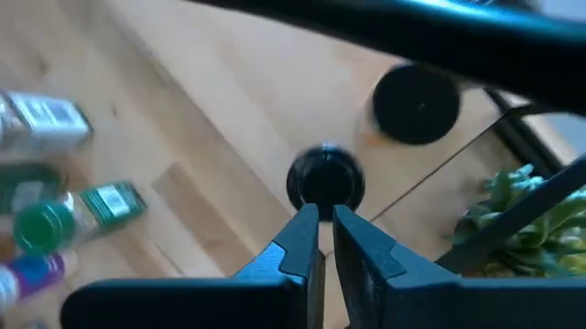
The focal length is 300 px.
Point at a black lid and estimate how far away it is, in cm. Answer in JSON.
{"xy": [416, 95], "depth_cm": 14.8}
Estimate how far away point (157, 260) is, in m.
0.347
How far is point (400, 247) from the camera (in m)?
0.071
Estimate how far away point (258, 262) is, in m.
0.064
